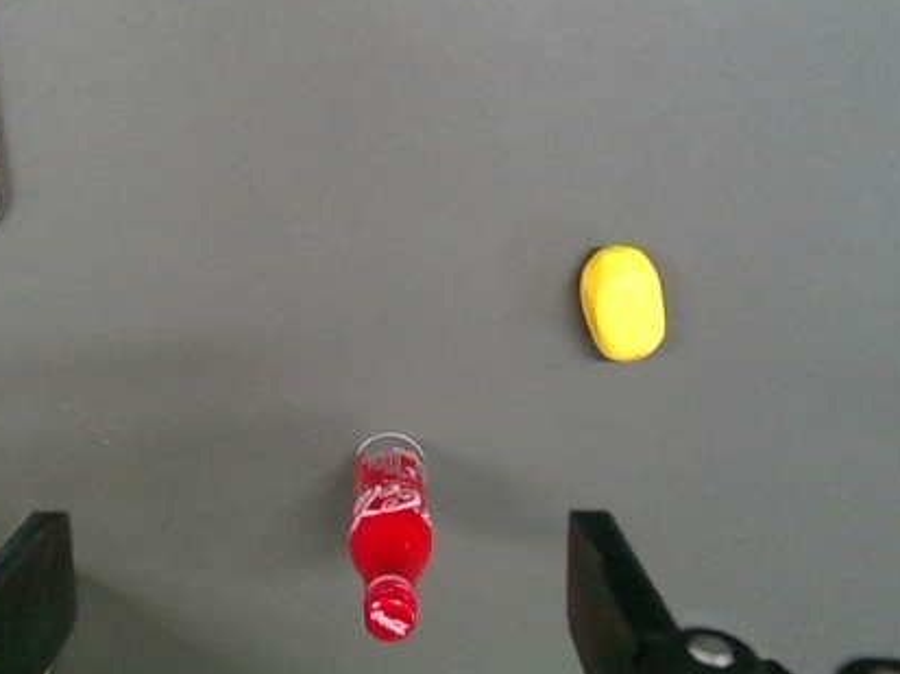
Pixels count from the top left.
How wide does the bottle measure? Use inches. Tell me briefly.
To grasp the bottle, the gripper must open about 2.0 inches.
